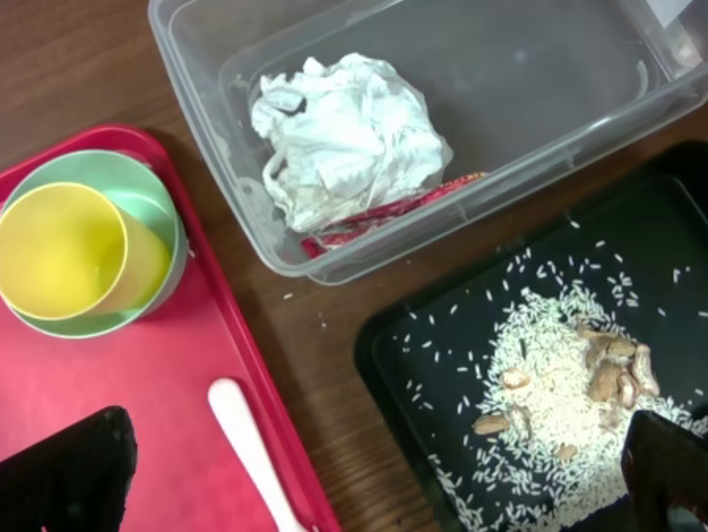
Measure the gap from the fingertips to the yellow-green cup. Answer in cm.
30.0
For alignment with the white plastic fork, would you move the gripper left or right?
left
